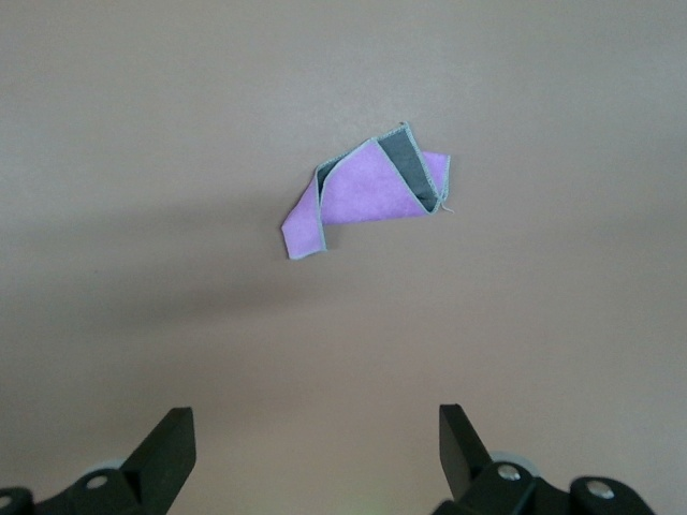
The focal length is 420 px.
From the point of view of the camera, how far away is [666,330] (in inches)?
24.34

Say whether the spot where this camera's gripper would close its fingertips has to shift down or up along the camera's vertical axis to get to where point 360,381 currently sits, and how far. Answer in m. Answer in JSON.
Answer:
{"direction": "down", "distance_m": 0.111}

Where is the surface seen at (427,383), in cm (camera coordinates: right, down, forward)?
(11.7, 17.7, 59.1)

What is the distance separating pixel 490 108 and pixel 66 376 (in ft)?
2.087

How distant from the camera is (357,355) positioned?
22.43 inches

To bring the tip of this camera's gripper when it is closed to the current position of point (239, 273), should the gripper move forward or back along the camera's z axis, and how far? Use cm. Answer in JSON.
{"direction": "forward", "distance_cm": 36.1}

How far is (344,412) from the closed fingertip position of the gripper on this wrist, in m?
0.452

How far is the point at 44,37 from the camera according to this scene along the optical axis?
0.441m

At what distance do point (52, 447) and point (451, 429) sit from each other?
0.628 m

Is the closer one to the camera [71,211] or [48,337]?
[71,211]

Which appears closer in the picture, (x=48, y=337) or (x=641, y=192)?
(x=48, y=337)

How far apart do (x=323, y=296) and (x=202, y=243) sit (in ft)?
0.546

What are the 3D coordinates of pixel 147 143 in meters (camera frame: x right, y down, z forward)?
(-0.229, -0.134, 0.477)

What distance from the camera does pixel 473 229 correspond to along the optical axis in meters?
0.547

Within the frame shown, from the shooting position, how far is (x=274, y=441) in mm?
585

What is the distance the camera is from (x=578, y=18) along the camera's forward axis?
49.9cm

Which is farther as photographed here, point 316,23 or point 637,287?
point 637,287

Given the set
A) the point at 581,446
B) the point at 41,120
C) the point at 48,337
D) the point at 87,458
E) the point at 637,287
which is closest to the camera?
the point at 41,120

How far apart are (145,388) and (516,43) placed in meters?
0.642

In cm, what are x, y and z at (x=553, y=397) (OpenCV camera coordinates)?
(31.3, 20.9, 62.2)

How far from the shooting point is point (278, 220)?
51.6 cm

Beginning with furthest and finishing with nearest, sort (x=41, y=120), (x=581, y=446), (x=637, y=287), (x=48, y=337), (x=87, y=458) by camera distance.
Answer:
(x=581, y=446)
(x=637, y=287)
(x=87, y=458)
(x=48, y=337)
(x=41, y=120)

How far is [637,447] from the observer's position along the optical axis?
664 mm

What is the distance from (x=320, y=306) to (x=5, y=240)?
381 millimetres

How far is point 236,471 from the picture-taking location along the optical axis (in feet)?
1.932

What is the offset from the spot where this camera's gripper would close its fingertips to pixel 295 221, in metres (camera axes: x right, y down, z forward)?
(-0.051, -0.106, 0.346)

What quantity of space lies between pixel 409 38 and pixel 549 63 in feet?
0.586
